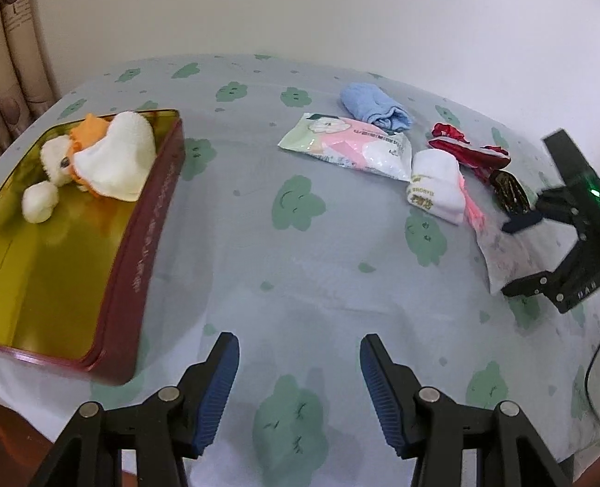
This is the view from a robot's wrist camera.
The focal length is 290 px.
Q1. farther from camera: the red tin seen at column 137, row 267 or the pouch seen at column 495, row 262?
A1. the pouch

Q2. Work out how far the plush toy seen at column 104, row 160 is from the spot at pixel column 220, row 115. [millimeters]
A2. 174 mm

Q3. Please give distance of the red tin seen at column 137, row 267 from the pouch seen at column 495, row 262. [millimeters]
A3. 312 mm

